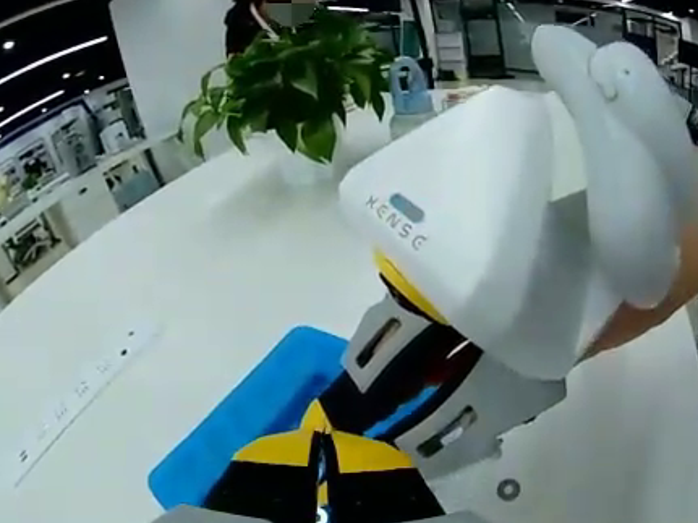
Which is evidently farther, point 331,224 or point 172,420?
point 331,224

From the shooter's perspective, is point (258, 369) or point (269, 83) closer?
point (258, 369)

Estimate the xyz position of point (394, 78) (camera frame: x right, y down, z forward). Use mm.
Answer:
(89, -338, 566)

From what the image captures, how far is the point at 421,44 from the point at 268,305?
1808 mm

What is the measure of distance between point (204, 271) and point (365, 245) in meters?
0.23

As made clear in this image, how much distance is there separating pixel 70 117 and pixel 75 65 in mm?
860

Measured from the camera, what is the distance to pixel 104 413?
0.853 feet

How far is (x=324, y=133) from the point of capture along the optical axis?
51.3cm

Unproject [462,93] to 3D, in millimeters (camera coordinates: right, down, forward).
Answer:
(211, -306, 547)

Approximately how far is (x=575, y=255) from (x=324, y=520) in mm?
205

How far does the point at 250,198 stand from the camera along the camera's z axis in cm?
65.2

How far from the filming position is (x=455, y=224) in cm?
5.7

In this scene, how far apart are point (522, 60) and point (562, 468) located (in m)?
6.11

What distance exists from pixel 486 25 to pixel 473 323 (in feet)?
20.31

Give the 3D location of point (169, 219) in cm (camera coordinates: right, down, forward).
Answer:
(-38.4, -9.1, 65.7)

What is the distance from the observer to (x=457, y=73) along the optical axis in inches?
200.92

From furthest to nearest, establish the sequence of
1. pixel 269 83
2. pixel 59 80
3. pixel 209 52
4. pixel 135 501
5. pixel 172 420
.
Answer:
pixel 59 80, pixel 209 52, pixel 269 83, pixel 172 420, pixel 135 501

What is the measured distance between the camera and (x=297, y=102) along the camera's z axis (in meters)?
0.49

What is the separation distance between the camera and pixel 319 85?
1.594 feet

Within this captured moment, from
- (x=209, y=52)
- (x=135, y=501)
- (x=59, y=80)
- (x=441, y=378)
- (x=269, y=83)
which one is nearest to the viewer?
(x=441, y=378)

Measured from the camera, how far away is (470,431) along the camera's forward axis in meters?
0.10

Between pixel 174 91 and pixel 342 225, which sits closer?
pixel 342 225

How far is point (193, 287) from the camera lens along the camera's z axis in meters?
0.42
